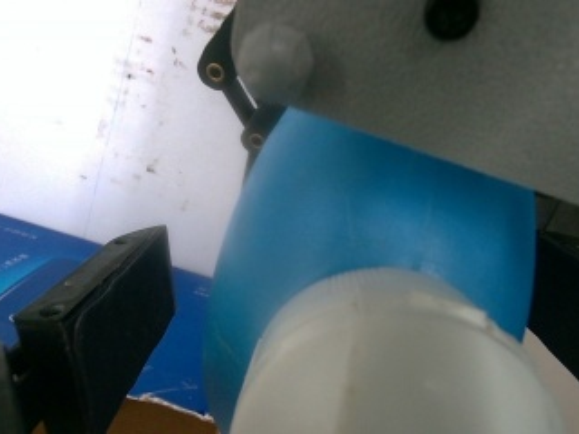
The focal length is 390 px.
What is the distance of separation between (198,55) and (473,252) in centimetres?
30.4

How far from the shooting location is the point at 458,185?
2.66 inches

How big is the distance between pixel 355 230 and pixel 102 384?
0.054 m

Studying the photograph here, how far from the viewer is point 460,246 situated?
0.220 ft

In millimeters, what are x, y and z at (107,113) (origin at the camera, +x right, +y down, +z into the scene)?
(-150, -86, 330)

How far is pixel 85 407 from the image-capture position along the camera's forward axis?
6.9 centimetres

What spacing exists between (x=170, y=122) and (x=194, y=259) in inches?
4.79

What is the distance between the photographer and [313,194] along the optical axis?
71mm

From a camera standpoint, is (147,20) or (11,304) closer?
(11,304)

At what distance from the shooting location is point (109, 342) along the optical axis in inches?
2.98

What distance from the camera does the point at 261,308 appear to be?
73 millimetres

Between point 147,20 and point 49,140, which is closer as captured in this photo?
point 147,20

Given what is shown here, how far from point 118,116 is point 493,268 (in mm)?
330

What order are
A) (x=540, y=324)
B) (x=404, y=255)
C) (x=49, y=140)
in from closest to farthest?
(x=404, y=255), (x=540, y=324), (x=49, y=140)

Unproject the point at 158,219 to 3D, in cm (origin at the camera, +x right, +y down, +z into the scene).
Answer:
(-11.5, 0.2, 35.1)

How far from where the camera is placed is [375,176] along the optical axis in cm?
6.8

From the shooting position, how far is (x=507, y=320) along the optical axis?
0.234 ft

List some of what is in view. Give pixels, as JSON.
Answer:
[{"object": "pale cap", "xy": [393, 360]}]
